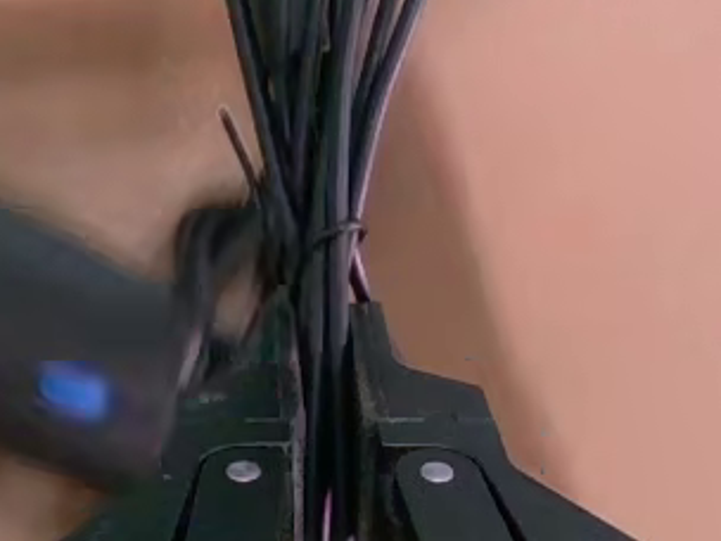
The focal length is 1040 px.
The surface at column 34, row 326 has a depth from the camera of twenty-six centimetres.
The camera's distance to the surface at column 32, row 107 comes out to thirty centimetres.
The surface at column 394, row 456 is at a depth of twelve centimetres.
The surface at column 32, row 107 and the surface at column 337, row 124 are nineteen centimetres apart.
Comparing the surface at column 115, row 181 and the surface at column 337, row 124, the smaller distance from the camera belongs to the surface at column 337, row 124.
